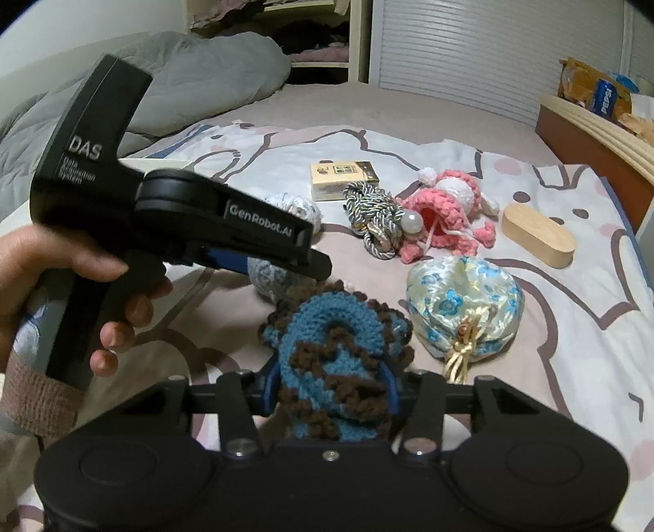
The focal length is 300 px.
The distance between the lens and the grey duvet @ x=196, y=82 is 0.665 m.
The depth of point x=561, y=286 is 0.221 m.
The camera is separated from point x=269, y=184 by 0.345 m.
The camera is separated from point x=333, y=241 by 0.271 m.
